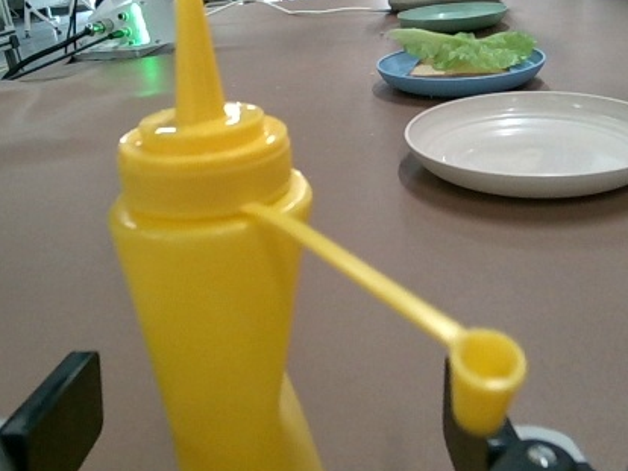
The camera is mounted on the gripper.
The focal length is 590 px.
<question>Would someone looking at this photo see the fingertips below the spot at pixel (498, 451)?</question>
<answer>No.</answer>
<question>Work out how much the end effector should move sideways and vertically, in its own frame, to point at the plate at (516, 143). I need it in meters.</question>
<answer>0.179 m to the right; 0.031 m up.</answer>
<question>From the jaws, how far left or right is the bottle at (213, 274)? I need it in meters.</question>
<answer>0.012 m to the left.</answer>
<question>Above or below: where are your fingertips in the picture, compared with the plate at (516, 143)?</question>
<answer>Below.</answer>
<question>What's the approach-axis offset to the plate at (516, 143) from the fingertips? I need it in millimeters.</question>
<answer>326 mm.</answer>
